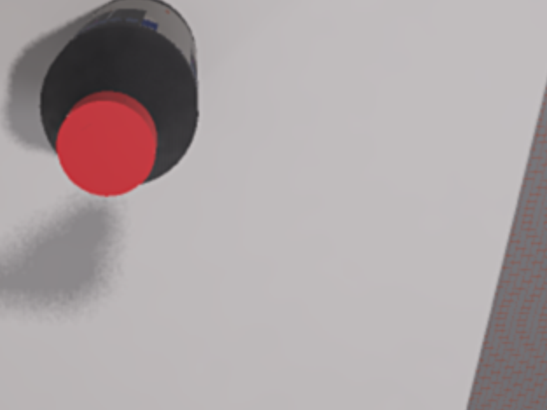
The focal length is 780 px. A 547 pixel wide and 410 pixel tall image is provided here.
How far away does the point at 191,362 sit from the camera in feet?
1.481

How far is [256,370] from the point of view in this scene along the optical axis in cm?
45.8

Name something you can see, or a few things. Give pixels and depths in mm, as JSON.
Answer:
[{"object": "bottle", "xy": [121, 82], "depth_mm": 252}]

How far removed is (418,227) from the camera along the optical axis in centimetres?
43.5

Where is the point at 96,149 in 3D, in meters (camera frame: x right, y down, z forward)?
(-0.054, -0.017, 0.235)

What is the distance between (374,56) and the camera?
1.315 feet

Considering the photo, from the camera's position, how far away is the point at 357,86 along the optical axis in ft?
1.328

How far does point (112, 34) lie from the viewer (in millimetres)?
269

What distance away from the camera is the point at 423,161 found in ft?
1.385

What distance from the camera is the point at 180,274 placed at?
431 millimetres
